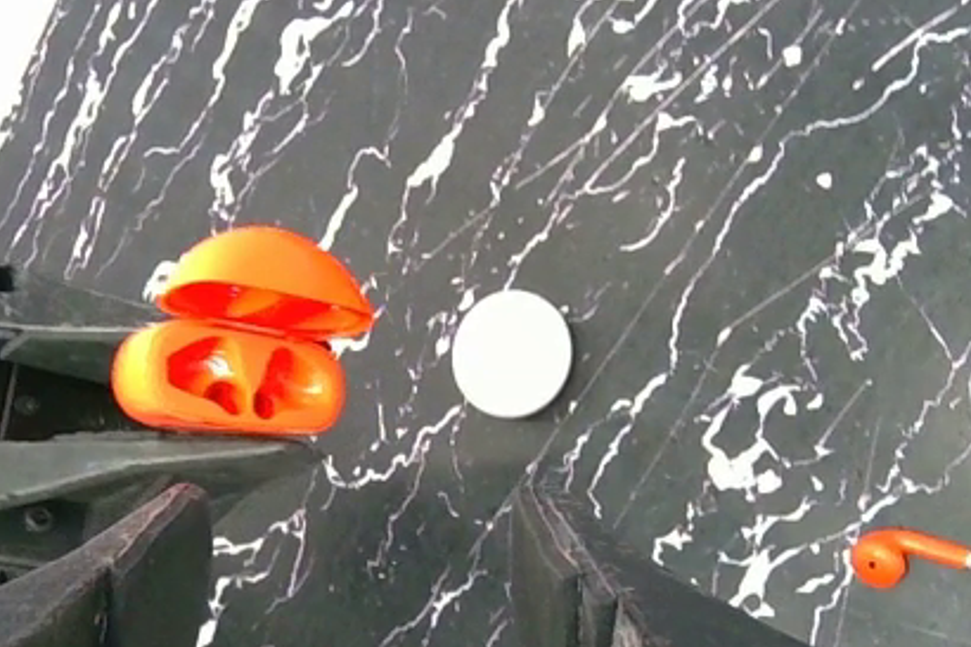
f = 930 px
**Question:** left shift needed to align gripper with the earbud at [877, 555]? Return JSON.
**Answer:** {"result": false}

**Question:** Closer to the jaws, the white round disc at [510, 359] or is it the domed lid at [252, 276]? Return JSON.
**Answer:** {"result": "domed lid"}

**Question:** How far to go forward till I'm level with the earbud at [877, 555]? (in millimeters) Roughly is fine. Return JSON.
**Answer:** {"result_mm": 56}

